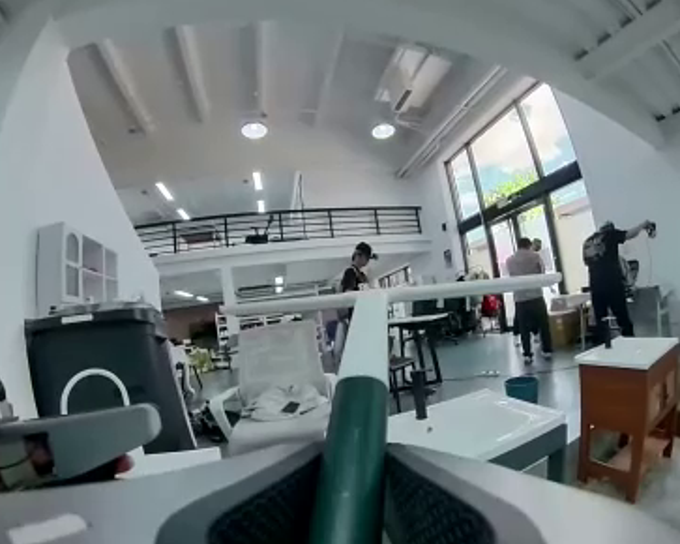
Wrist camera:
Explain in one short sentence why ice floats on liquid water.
Ice floats because it is less dense than liquid water.
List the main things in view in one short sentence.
A large room holds several people, a white chair, sinks, a black bin, a railed balcony and tall windows.
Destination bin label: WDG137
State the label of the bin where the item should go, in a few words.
Bin WDG137
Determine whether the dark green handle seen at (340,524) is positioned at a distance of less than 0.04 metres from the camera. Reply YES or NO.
NO
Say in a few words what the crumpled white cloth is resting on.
On the white chair
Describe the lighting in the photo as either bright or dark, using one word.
Bright
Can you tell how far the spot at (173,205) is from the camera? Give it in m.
6.24 metres
